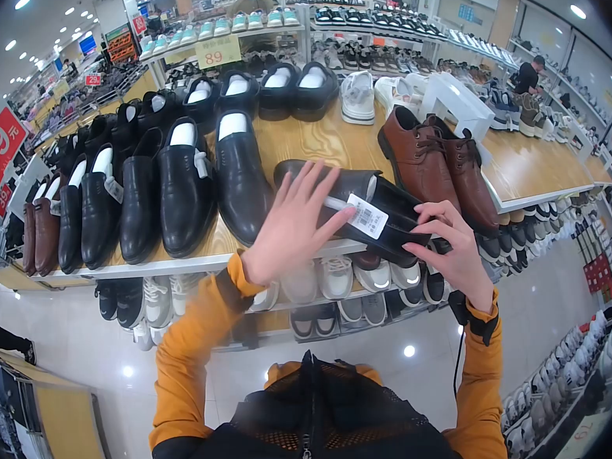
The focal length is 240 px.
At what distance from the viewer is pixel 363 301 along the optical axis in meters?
0.93

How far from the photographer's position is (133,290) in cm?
60.6

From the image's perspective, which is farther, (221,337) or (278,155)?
(278,155)

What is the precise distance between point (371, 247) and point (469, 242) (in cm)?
15.4

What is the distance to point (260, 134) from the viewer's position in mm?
518

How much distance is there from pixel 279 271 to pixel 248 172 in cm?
17.5

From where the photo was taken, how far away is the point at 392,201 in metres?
0.36

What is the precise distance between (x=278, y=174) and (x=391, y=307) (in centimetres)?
102.1

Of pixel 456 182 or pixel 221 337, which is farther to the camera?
pixel 456 182

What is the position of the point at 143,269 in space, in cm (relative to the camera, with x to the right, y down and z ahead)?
(-27.2, 6.8, 33.5)

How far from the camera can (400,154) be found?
1.371 feet

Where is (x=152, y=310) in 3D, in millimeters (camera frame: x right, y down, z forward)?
(-462, 248, 594)

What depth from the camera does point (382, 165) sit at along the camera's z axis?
0.47 m

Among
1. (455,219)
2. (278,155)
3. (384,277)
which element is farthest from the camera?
(384,277)

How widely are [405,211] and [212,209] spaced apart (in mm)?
315

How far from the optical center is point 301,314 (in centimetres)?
98.2

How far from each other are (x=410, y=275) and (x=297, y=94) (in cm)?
58.5

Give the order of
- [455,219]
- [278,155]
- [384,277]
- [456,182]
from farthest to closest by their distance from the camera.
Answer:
[384,277], [278,155], [456,182], [455,219]

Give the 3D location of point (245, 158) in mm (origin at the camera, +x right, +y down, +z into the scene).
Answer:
(-97, -114, 369)

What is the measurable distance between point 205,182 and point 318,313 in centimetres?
75.7

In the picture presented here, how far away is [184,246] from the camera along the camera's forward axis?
0.35 meters

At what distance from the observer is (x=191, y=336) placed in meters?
0.28
